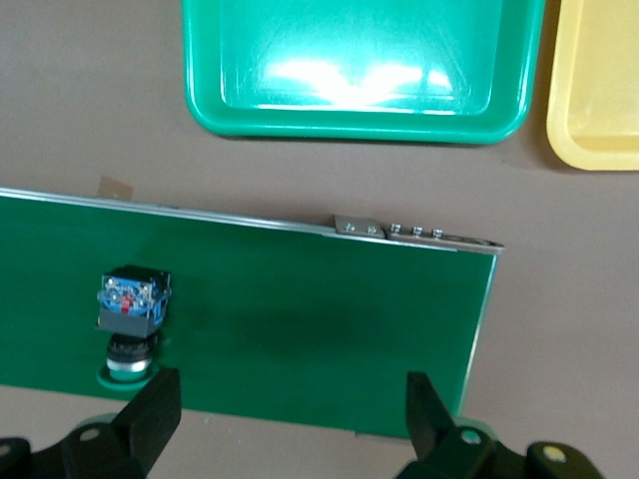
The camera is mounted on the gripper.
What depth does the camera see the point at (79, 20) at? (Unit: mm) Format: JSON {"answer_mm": 299}
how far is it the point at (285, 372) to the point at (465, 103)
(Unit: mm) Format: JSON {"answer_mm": 247}
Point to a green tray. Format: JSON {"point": [360, 69]}
